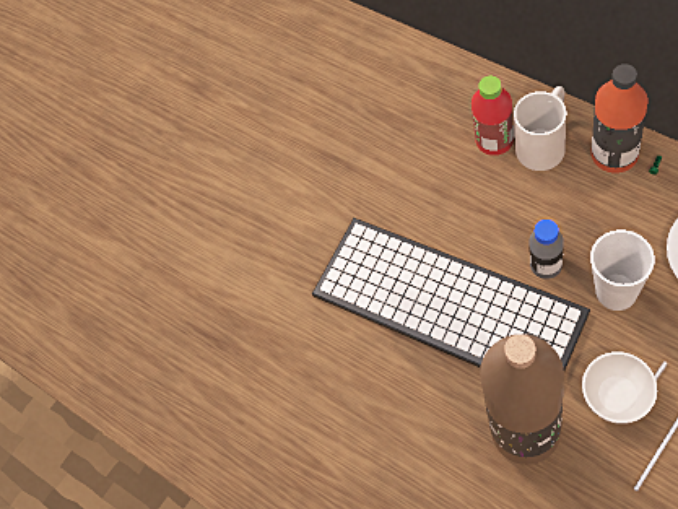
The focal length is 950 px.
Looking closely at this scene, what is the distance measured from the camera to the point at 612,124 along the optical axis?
1.233 meters

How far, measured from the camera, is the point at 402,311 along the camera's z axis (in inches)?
51.23

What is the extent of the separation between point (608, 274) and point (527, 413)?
35.5 centimetres

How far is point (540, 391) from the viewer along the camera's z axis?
0.976 m

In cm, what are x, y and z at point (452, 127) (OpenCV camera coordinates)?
(17.2, -19.1, 142.4)

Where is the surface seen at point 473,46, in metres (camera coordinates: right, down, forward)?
(0.309, -0.474, 2.143)

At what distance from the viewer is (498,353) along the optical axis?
98.7cm

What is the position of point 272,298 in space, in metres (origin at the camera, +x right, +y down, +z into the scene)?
(-0.094, 0.062, 1.363)

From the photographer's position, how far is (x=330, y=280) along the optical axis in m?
1.341

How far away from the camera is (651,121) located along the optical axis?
1976 millimetres

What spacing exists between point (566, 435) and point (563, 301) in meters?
0.175

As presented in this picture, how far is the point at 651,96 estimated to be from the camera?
6.244ft

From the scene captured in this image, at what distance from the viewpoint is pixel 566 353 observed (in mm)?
1233

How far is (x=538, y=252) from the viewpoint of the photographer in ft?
4.035

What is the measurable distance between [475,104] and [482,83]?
3.7cm
